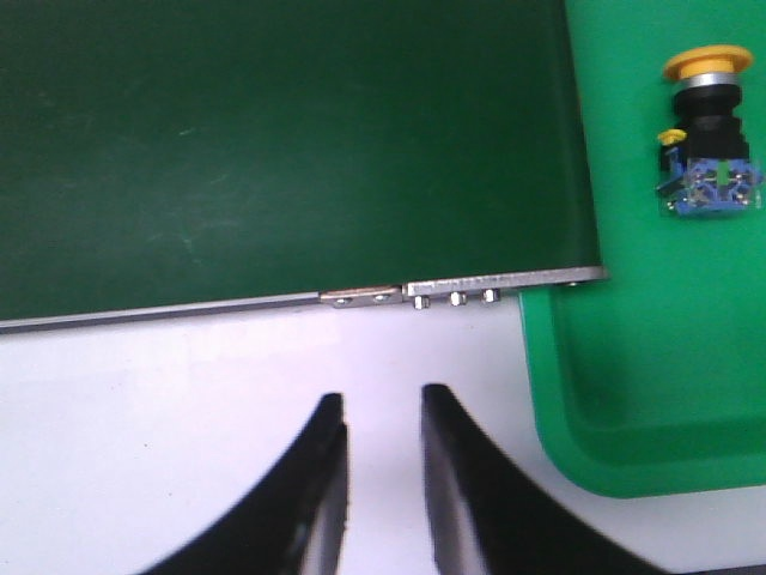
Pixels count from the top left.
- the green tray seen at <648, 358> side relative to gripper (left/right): Right.
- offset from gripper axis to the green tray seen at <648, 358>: Right: 12.7cm, then down: 6.9cm.
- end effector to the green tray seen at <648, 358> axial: 15.9cm.
